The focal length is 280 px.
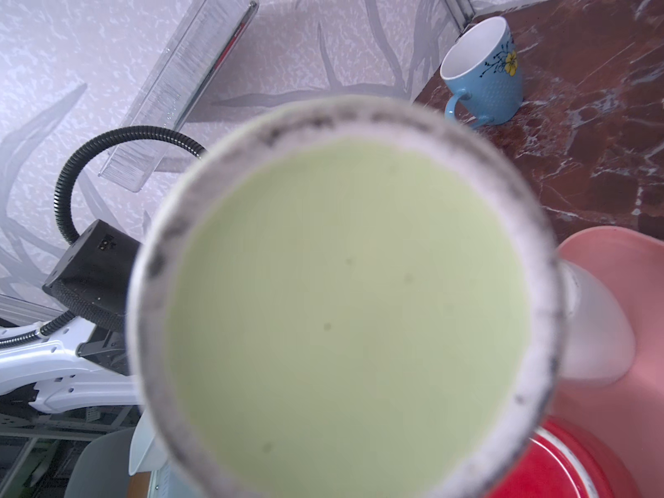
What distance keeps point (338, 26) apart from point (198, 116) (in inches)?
12.89

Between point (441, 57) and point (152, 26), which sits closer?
point (152, 26)

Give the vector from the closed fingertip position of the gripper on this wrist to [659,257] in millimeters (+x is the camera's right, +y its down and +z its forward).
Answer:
(262, -45, 124)

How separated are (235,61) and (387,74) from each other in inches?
12.81

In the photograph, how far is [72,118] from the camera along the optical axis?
0.50 meters

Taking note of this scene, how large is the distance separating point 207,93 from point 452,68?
0.44 m

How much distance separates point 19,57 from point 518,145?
74.8cm

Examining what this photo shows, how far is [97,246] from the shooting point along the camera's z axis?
0.21m

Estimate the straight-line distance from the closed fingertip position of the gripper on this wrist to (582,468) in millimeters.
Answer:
156

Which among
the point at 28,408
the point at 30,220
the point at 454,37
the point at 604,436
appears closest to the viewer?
the point at 604,436

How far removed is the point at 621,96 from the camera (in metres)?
0.29

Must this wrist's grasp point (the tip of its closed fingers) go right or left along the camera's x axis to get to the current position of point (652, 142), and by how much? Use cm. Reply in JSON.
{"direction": "right", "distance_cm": 30.1}

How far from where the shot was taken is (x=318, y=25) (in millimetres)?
556

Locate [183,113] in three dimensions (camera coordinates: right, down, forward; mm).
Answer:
(-254, -217, 491)

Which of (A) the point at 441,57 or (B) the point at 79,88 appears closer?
(B) the point at 79,88

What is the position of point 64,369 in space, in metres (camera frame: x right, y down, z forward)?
(-0.269, 0.114, 0.289)

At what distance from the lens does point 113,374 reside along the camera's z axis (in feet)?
1.03

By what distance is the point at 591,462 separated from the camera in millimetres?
147

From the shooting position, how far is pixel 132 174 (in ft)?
1.55

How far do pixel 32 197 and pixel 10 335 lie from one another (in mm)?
356

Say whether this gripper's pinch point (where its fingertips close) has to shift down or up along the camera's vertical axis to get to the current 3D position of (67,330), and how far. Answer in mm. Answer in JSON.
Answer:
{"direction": "down", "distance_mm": 27}

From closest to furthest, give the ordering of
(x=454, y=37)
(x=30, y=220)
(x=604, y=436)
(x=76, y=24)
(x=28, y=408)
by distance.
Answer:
(x=604, y=436), (x=28, y=408), (x=76, y=24), (x=30, y=220), (x=454, y=37)

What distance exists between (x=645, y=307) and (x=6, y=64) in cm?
84.3

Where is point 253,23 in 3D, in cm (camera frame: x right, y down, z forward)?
(-14.4, -38.9, 52.4)

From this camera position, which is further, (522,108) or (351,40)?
(351,40)

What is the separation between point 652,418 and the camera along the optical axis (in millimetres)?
189

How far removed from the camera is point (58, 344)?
11.41 inches
